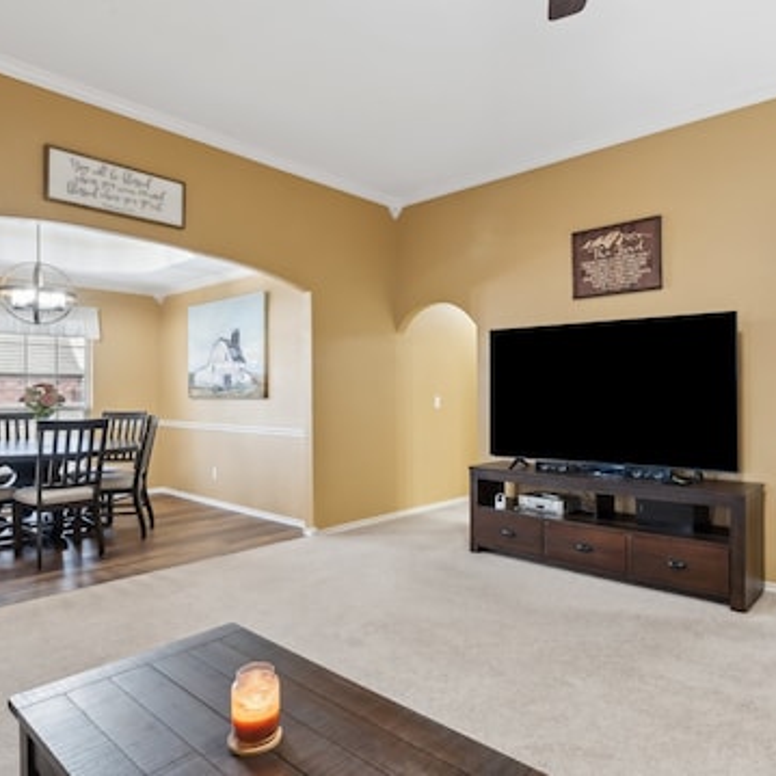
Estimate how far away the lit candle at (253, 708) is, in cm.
138.4
